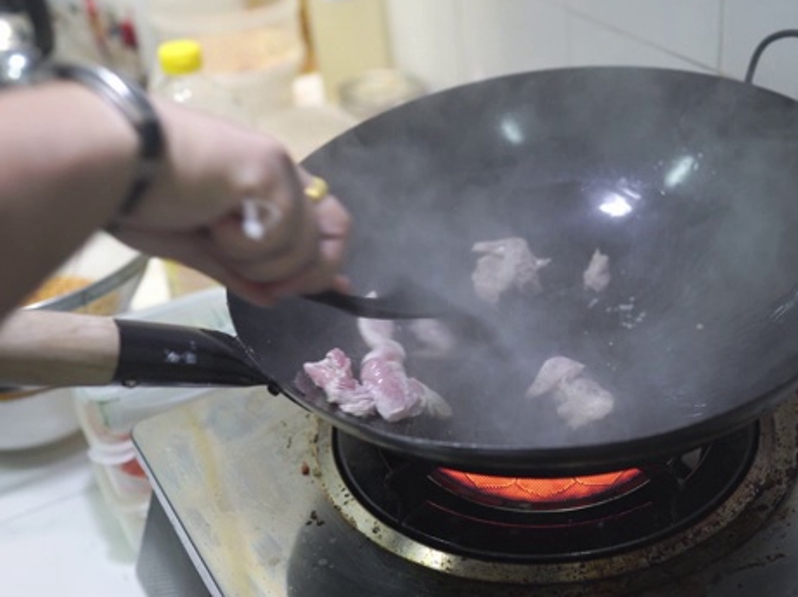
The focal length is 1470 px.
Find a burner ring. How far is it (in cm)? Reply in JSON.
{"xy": [672, 547], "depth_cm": 72.4}
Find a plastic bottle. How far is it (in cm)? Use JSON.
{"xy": [193, 82], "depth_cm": 106.8}
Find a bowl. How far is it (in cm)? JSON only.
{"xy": [92, 279], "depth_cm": 100.7}
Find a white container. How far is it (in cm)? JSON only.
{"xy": [123, 487], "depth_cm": 87.0}
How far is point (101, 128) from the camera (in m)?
0.548
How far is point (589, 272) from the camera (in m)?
0.844
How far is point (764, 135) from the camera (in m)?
0.822
